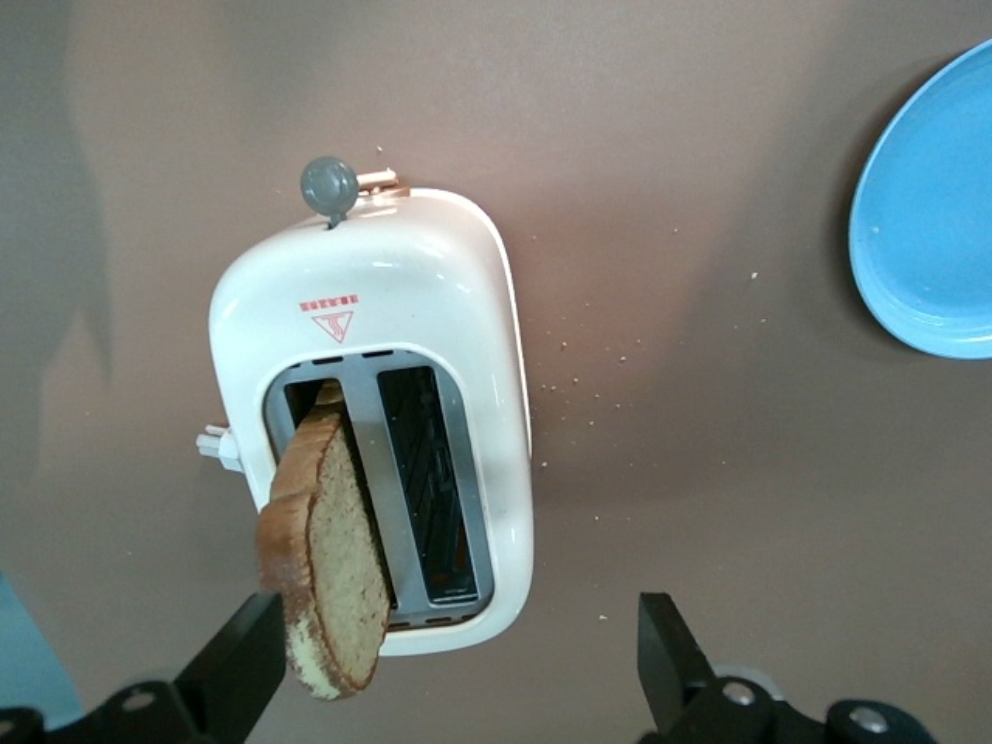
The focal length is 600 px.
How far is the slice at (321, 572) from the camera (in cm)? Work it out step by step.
Physical size ≈ 10.4 cm
Edges: (292, 440), (349, 694)
Size in the image = √((349 − 292)² + (694 − 440)²) = 260 px
Depth = focal length × physical size / size in the image = 600 × 10.4 / 260 = 24.0 cm
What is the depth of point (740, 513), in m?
0.472
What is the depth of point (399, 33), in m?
0.350
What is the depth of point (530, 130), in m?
0.370
